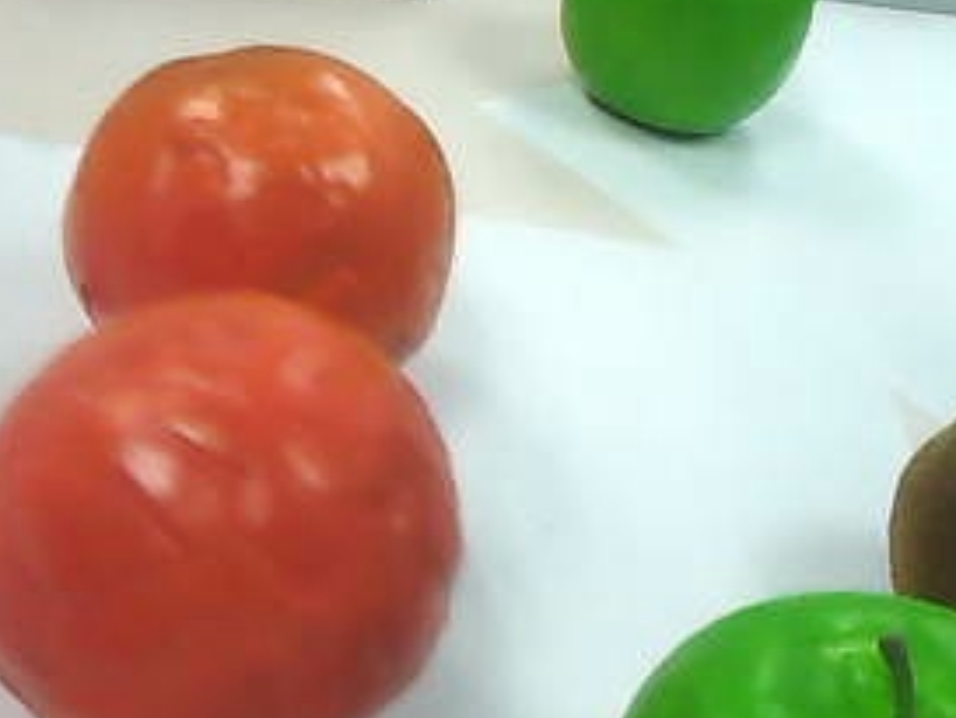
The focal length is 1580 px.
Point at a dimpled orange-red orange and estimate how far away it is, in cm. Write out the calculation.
Position in the image: (253, 166)
Opposite edges: (77, 170), (453, 214)
Apparent size = √((453 - 77)² + (214 - 170)²) = 379 px
Real size ≈ 7.3 cm
Distance from the camera = focal length × real size / apparent size = 1580 × 7.3 / 379 = 30.4 cm
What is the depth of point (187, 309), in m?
0.26
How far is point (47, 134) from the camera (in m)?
0.41
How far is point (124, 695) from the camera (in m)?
0.23
